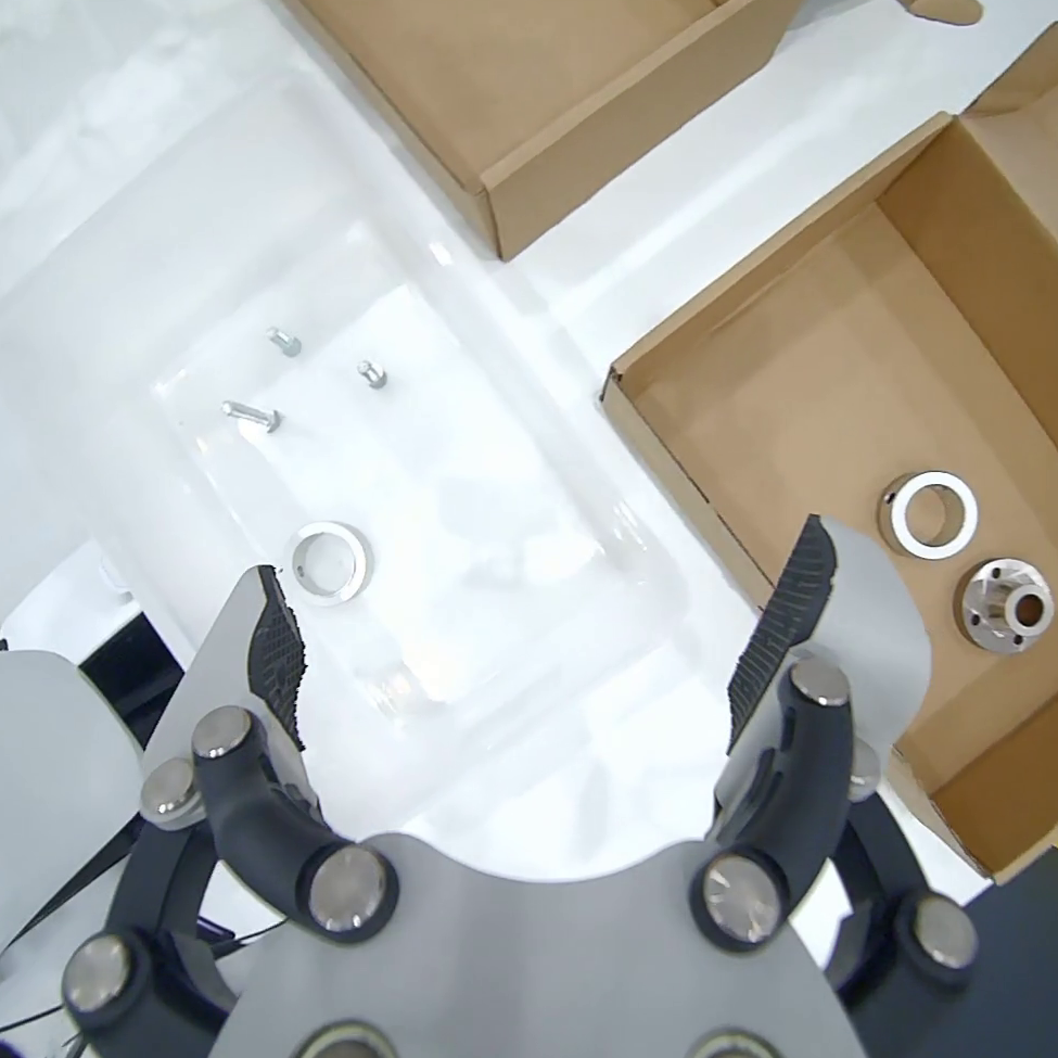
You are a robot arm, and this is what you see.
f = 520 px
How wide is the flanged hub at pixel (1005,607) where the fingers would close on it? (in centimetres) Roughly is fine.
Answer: 5
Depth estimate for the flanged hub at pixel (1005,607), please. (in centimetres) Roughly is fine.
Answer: 28
